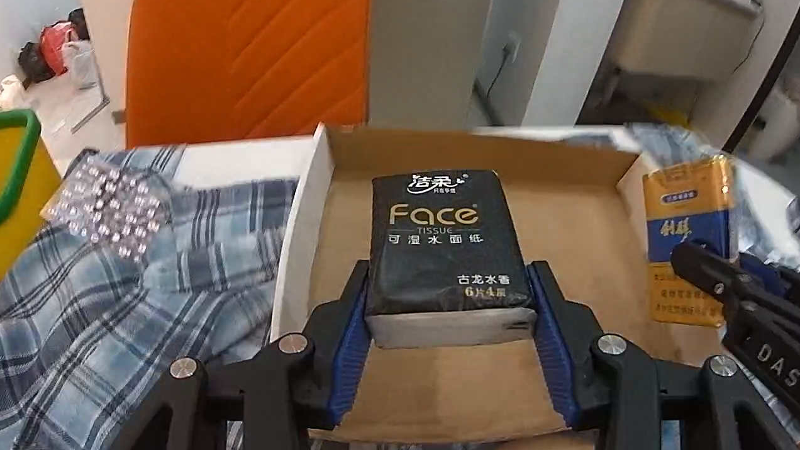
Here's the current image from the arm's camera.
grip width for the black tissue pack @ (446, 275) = 0.04 m
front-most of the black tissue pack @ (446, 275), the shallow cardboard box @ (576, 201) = The black tissue pack
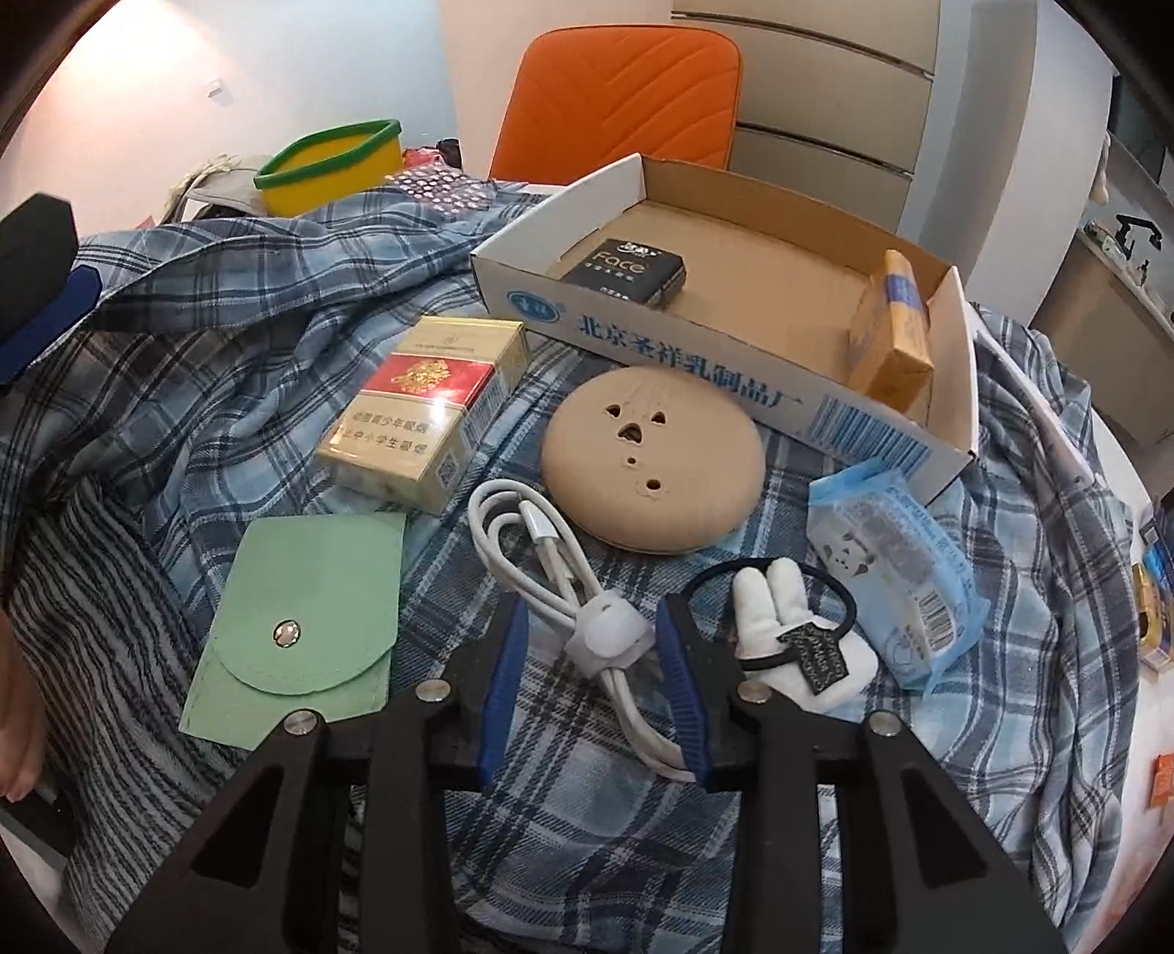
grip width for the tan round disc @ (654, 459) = 0.08 m
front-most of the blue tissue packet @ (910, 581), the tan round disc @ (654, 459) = The blue tissue packet
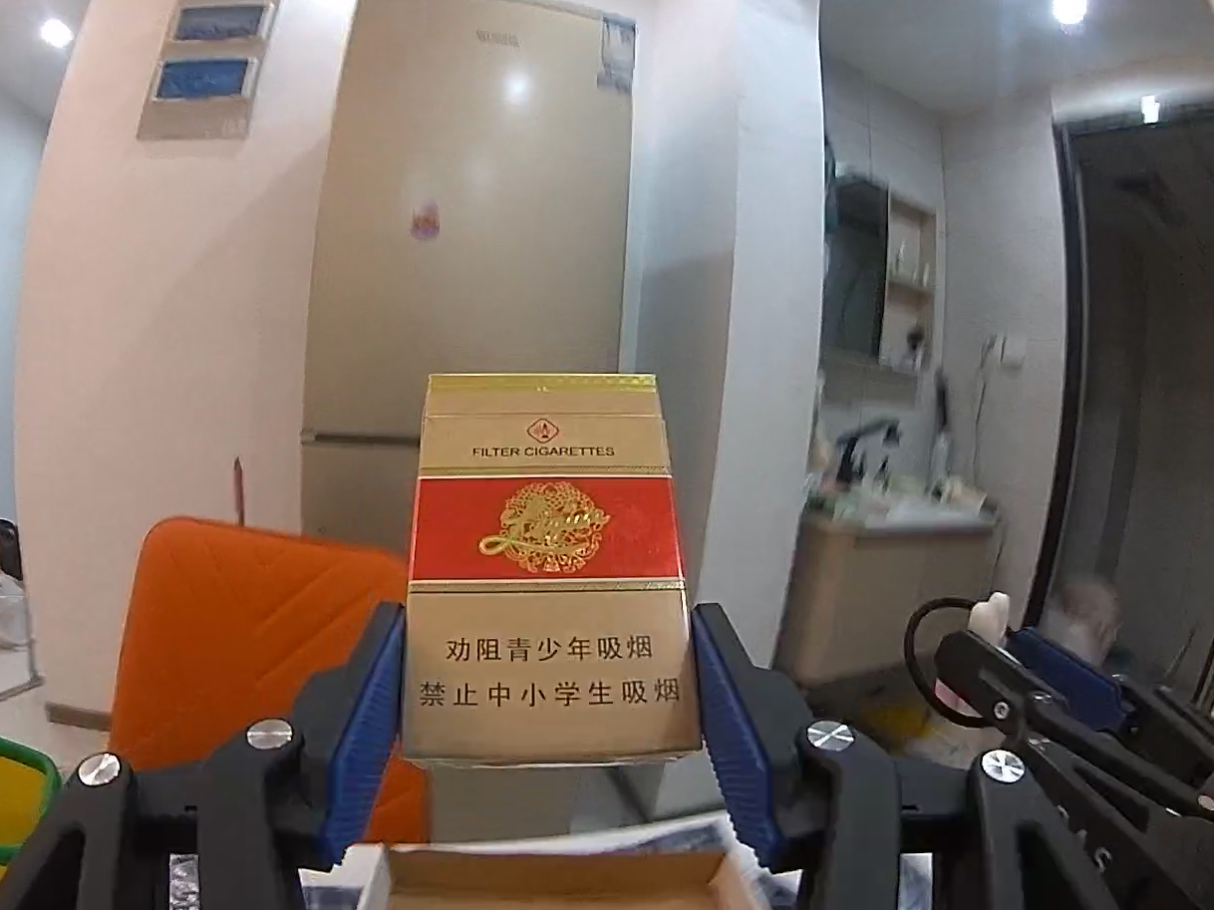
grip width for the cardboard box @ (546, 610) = 0.05 m
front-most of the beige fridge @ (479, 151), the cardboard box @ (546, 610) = The cardboard box
